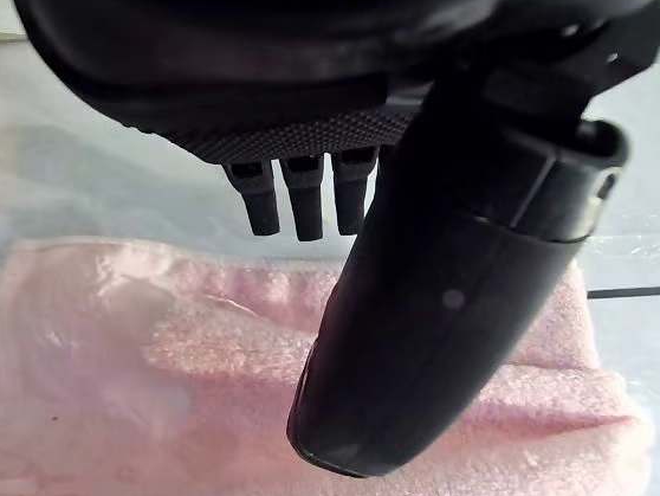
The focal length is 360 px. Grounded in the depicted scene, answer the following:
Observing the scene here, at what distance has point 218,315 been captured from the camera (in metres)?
0.201

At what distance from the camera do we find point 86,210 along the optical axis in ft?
0.890

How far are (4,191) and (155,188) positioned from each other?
4.33 inches

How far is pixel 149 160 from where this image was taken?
0.284m

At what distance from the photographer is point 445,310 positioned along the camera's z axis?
4.5 cm

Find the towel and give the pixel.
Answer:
[120,362]

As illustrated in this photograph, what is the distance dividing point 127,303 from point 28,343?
0.054m

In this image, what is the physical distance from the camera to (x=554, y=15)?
40mm

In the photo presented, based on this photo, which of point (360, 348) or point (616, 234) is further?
point (616, 234)

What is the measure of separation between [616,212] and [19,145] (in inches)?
18.79

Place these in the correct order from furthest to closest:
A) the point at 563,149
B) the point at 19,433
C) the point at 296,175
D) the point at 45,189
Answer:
the point at 45,189 > the point at 19,433 > the point at 296,175 > the point at 563,149

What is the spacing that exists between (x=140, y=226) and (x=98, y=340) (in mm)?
104

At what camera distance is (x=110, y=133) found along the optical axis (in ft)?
0.942

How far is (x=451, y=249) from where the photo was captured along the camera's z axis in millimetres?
42

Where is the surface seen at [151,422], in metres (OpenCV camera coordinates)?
(-0.093, 0.091, 0.182)

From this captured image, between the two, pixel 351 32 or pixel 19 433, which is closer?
pixel 351 32

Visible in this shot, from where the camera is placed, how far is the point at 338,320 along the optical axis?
0.057 metres

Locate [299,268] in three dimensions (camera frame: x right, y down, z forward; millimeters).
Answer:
(-18, 13, 215)
